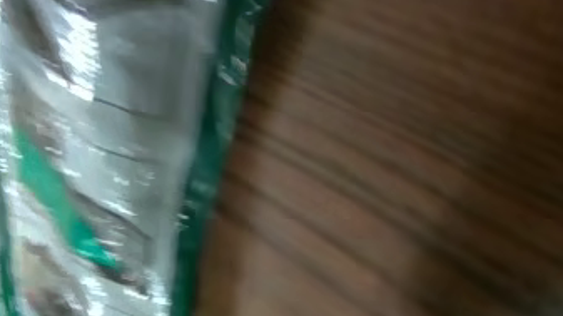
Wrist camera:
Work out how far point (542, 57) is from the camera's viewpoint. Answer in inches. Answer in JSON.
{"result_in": 2.7}
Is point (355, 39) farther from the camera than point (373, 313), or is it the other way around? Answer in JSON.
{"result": "point (373, 313)"}
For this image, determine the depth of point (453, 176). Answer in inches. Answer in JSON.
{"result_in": 3.2}
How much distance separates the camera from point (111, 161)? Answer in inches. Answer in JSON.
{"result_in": 3.9}
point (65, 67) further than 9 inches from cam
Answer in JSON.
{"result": false}
